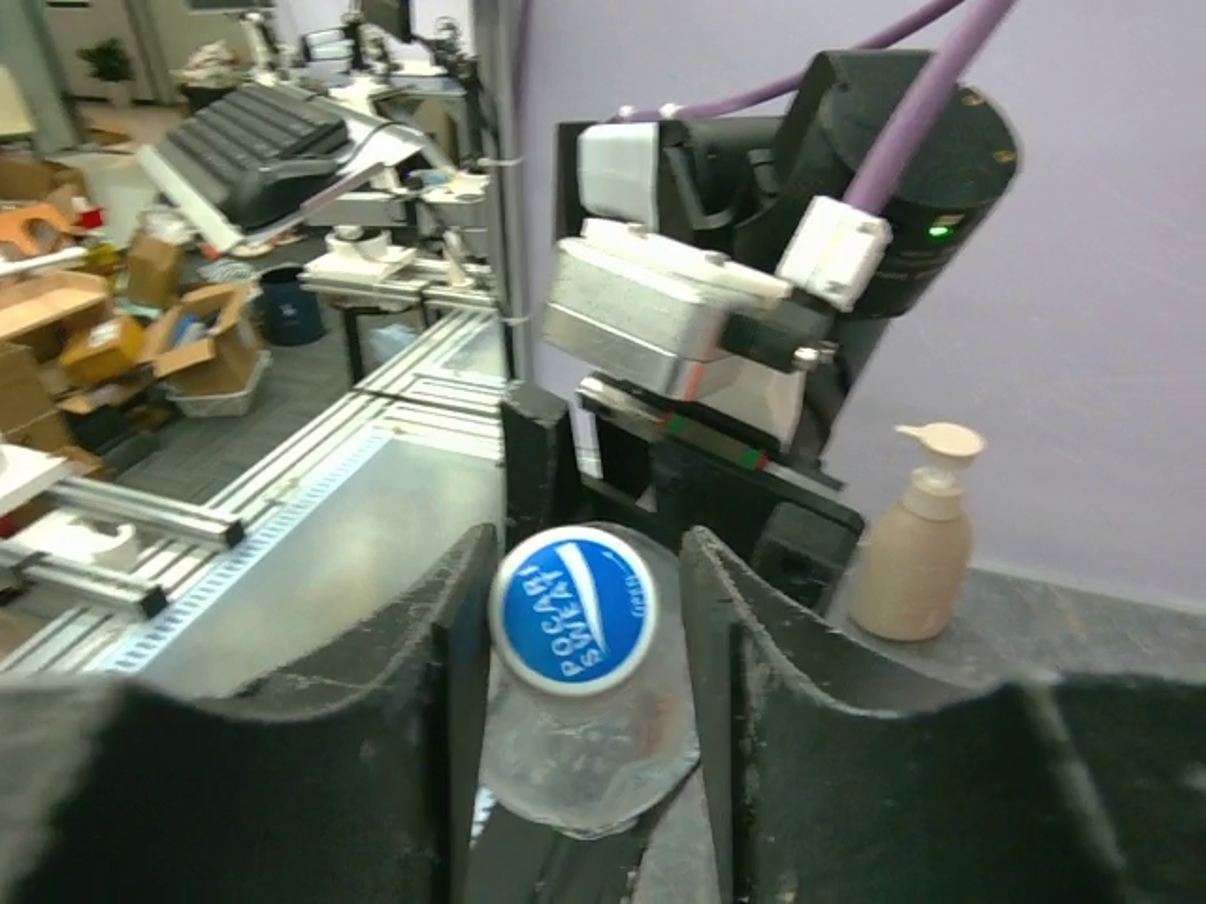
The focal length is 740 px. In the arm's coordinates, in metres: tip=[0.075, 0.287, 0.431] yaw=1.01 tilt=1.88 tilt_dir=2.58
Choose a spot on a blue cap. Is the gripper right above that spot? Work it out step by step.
Blue cap: pixel (571, 594)
Going straight down, the gripper lands: below the picture
Error right in the picture ≈ -0.003 m
Error up in the picture ≈ -0.018 m, after correcting for the viewing angle (in raw pixels, the point is above the landing spot)
Picture right, in the arm's axes = (cos(yaw), sin(yaw)) = (cos(1.01), sin(1.01)) = (0.532, 0.847)
Picture up, in the arm's axes = (-sin(yaw), cos(yaw)) = (-0.847, 0.532)
Move = error right × picture right + error up × picture up = -0.003 × (0.532, 0.847) + (-0.018) × (-0.847, 0.532) = (0.014, -0.012) m
Goal = tip + move = (0.075, 0.287) + (0.014, -0.012) = (0.089, 0.275) m
Distance to move = √(0.014² + (-0.012)²) = 0.018 m
Lined up (within 0.02 m)? 0.018 < 0.02, so yes
